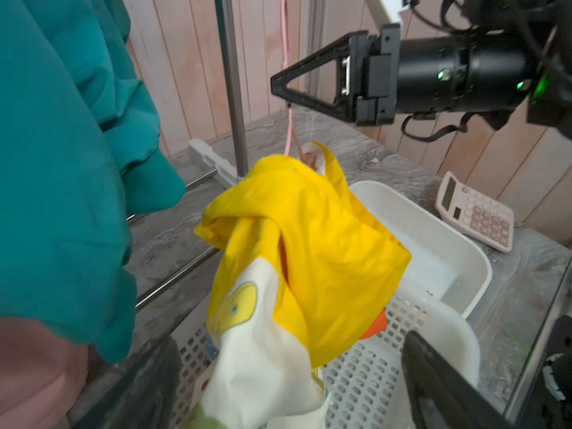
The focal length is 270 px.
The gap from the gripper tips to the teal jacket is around 11.1 cm.
